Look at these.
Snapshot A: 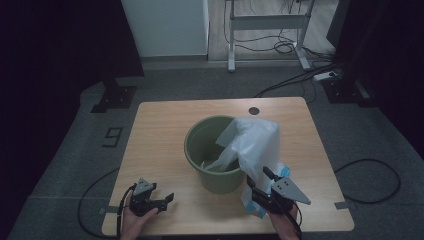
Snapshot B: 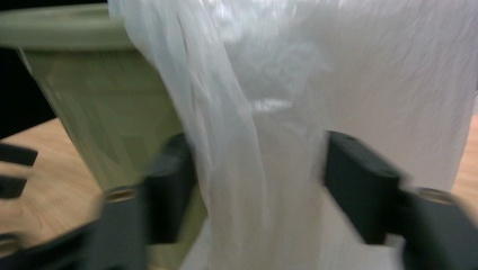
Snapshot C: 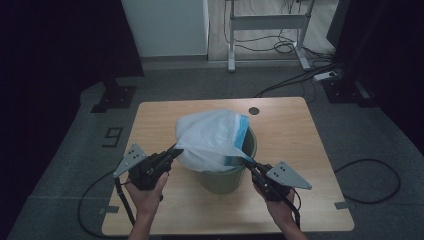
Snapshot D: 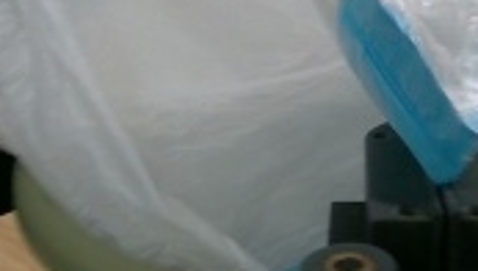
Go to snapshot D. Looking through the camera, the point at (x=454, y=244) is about 7.5 centimeters away.
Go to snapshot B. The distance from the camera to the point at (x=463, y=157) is 32.2 centimeters.
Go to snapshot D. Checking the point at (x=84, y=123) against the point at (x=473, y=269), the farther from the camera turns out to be the point at (x=84, y=123).
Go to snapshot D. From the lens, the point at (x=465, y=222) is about 7.3 centimeters away.
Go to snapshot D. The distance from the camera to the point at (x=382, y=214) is 7.8 centimeters.
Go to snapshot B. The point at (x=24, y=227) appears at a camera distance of 25.3 centimeters.
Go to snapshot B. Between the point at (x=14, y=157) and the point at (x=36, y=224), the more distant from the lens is the point at (x=14, y=157).
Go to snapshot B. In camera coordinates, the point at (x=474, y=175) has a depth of 29.1 centimeters.
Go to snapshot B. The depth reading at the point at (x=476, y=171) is 29.6 centimeters.
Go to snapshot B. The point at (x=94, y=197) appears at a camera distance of 28.7 centimeters.
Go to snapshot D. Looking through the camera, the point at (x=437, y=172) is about 8.7 centimeters away.
